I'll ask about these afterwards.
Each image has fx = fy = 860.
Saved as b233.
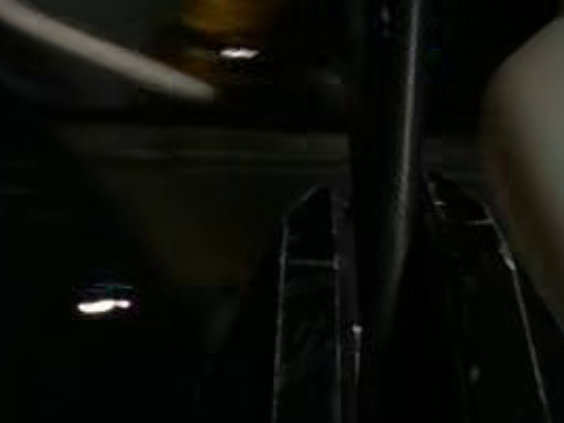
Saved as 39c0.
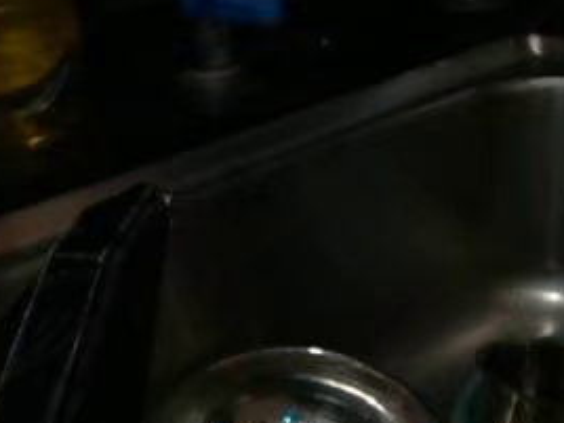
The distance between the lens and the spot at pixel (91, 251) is eighty-eight millimetres.
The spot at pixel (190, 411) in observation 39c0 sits four hundred seventy-four millimetres from the camera.
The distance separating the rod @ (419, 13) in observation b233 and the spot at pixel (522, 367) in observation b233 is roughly forty-seven millimetres.
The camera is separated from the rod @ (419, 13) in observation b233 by one hundred two millimetres.
